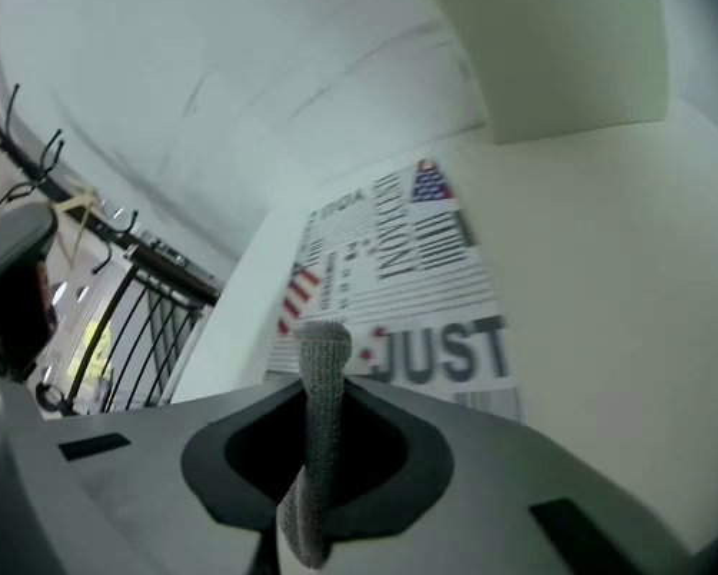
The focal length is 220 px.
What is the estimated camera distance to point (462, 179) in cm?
21.4

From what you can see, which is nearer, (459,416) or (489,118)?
(459,416)

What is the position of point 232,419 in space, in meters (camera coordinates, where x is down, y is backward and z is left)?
(0.046, -0.060, 0.041)

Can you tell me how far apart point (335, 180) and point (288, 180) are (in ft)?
0.352

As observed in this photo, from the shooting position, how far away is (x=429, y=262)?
0.146m

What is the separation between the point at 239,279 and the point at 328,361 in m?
0.357

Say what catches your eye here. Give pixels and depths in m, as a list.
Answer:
- grey cloth (322, 355): 0.090 m

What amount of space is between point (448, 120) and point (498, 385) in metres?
0.312

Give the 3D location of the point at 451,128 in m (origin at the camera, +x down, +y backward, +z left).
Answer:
(-0.215, -0.251, -0.135)

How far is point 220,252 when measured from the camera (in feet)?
2.676

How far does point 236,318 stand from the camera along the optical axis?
305mm

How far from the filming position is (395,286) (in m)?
0.151

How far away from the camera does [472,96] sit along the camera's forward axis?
0.204 m

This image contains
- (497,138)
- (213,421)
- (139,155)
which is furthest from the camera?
(139,155)

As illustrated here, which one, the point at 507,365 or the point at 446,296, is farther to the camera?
the point at 446,296

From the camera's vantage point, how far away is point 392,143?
292 millimetres

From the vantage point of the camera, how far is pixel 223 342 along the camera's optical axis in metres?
0.286

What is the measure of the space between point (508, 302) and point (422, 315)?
0.208 ft
